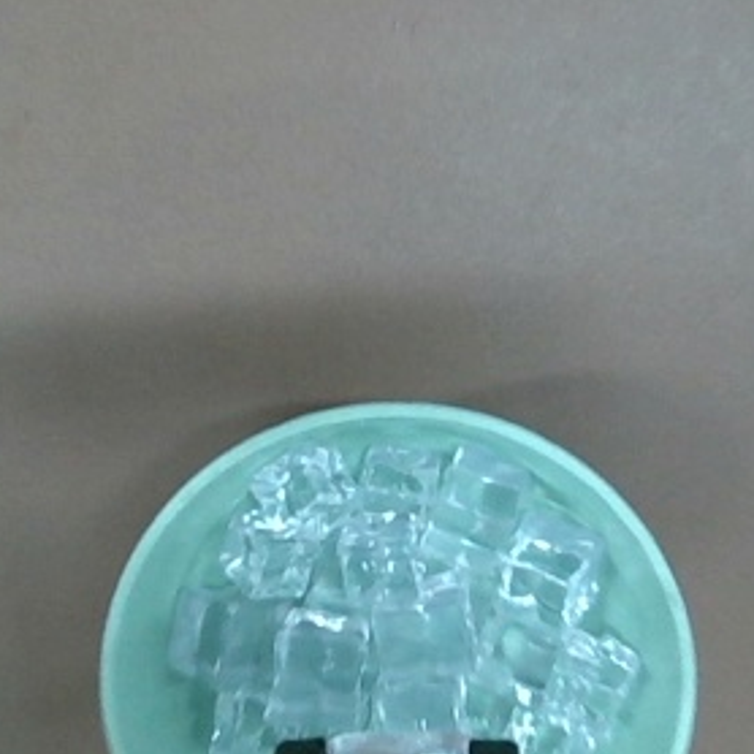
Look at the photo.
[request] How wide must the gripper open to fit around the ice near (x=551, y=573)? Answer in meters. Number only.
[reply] 0.023
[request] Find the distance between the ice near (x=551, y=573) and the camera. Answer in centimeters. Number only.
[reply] 25.5
